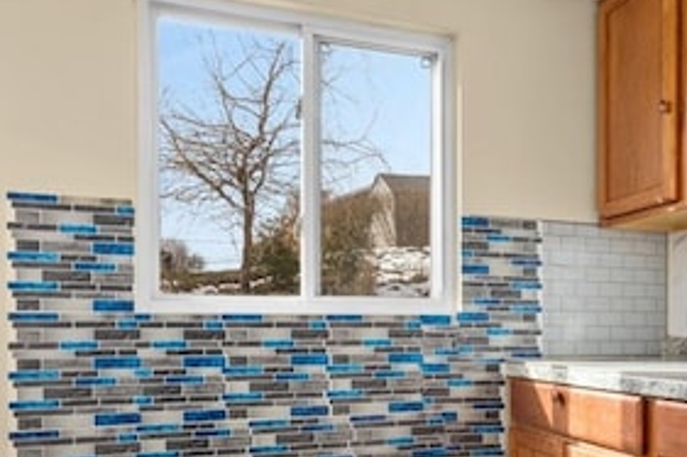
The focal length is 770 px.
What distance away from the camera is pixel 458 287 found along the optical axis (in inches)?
106

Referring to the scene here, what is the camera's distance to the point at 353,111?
280cm

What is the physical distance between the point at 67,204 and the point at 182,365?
564 millimetres

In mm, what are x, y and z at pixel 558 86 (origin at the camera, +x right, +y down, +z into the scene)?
(810, -529, 2877)

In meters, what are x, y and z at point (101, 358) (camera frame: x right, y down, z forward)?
(-0.69, 0.39, 2.41)

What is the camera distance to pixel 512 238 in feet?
9.08

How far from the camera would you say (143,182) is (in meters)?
2.54

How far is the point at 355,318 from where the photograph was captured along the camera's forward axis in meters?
2.60

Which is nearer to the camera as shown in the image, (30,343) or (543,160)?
(30,343)

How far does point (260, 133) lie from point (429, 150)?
1.93 feet

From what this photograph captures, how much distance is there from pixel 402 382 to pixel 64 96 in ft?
4.35

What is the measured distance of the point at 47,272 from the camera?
2.40 meters

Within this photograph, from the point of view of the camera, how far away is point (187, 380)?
96.7 inches

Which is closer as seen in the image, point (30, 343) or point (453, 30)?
point (30, 343)

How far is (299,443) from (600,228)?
53.8 inches

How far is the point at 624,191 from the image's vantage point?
2664 millimetres

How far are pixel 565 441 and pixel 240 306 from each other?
1.11 m

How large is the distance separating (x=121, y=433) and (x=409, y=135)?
137 cm

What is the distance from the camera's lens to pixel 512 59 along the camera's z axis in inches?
112

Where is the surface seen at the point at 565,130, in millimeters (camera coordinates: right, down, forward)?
(839, -368, 2864)
